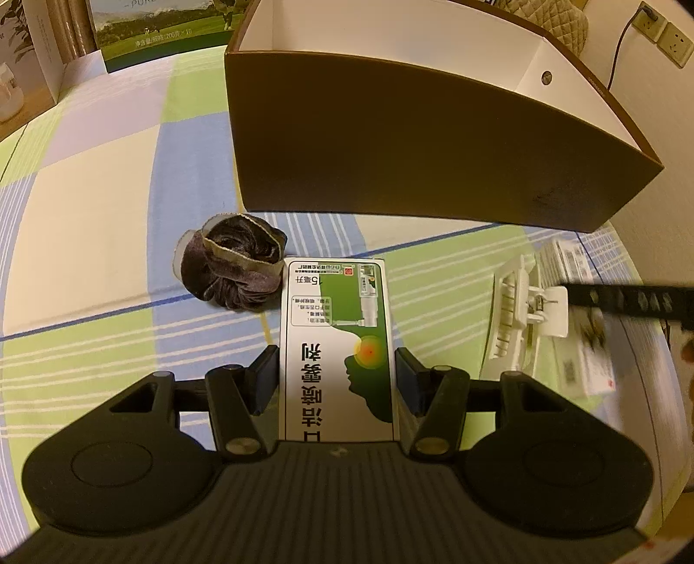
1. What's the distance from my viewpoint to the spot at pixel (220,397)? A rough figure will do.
approx. 3 inches
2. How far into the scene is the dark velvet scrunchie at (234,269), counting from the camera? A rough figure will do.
approx. 6 inches
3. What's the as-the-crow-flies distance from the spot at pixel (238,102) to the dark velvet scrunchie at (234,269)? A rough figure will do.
approx. 3 inches
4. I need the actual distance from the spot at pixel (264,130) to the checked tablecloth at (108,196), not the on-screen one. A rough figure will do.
approx. 6 inches
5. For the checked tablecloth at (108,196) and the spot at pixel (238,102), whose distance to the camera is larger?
the checked tablecloth at (108,196)
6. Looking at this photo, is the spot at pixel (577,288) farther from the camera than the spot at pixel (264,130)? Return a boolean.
true
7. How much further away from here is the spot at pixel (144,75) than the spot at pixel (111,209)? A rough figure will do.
approx. 3 inches
